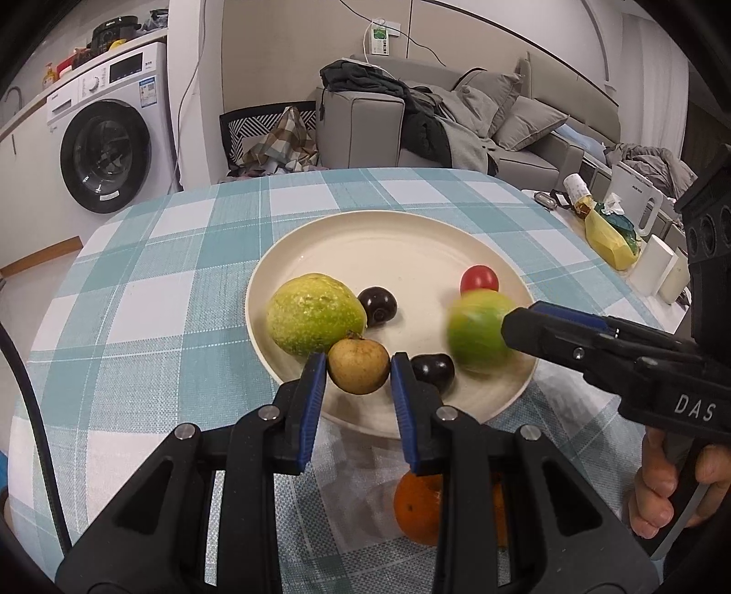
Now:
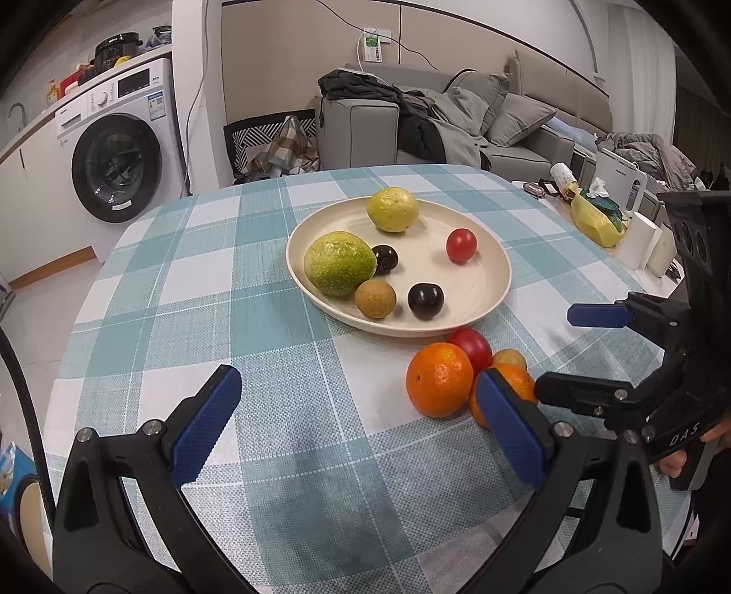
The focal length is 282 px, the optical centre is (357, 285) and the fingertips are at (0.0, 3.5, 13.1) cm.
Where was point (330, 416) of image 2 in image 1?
[294, 526]
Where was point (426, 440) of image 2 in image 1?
[413, 559]
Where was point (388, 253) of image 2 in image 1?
[383, 301]
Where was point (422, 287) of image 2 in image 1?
[427, 360]
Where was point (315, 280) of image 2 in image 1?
[278, 342]
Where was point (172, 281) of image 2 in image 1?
[124, 311]
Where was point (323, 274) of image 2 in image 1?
[287, 340]
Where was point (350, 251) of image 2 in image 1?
[327, 311]
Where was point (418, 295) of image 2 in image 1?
[421, 369]
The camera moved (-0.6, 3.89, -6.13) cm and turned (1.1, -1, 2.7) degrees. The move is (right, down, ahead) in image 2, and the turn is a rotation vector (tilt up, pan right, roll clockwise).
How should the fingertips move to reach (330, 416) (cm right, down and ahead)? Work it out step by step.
In image 1: (294, 526)
Lens distortion: too large to triangulate
Depth by eye ≈ 15.1 cm
Right of the camera ≈ -1.6 cm
Down from the camera ≈ 7.6 cm
From the fingertips = (right, down, depth) - fingertips = (-1.6, 7.6, 15.1) - (0.0, 3.5, 13.1) = (-1.6, 4.1, 2.0) cm
Is that point where the fingertips would close? no
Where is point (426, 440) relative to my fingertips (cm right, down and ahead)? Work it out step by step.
In image 1: (413, 559)
Lens distortion: too large to triangulate
Depth by eye ≈ 13.9 cm
Right of the camera ≈ 3.9 cm
Down from the camera ≈ 8.8 cm
From the fingertips = (right, down, depth) - fingertips = (3.9, 8.8, 13.9) - (0.0, 3.5, 13.1) = (3.9, 5.3, 0.8) cm
Is that point where the fingertips would close? no
